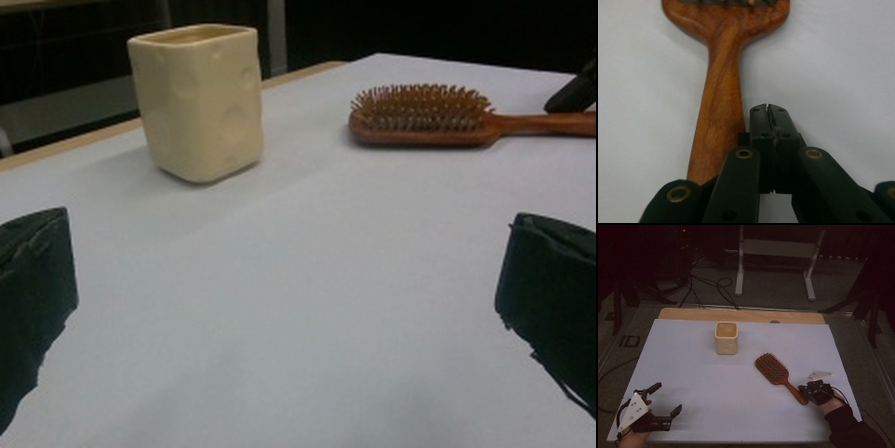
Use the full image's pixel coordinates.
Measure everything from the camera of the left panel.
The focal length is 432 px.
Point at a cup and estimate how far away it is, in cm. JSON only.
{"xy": [196, 100], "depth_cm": 31.3}
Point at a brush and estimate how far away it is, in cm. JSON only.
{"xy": [419, 117], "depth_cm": 37.3}
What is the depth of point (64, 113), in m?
1.705
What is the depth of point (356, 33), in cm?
138.7
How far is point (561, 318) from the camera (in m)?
0.075
